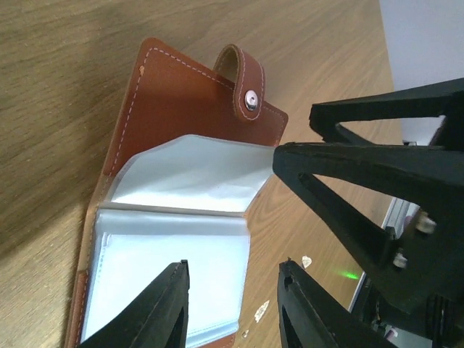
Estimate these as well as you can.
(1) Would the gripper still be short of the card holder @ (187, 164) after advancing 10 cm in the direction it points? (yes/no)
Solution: no
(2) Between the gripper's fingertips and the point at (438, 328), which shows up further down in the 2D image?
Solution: In the 2D image, the point at (438, 328) appears further down.
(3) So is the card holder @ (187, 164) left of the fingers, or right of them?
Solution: Left, judging by the image.
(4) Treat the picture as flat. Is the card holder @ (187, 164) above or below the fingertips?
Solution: The card holder @ (187, 164) appears above the fingertips in the picture.
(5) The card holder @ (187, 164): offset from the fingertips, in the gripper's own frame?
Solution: Shift 2.0 cm left, 2.3 cm up and 4.4 cm forward.
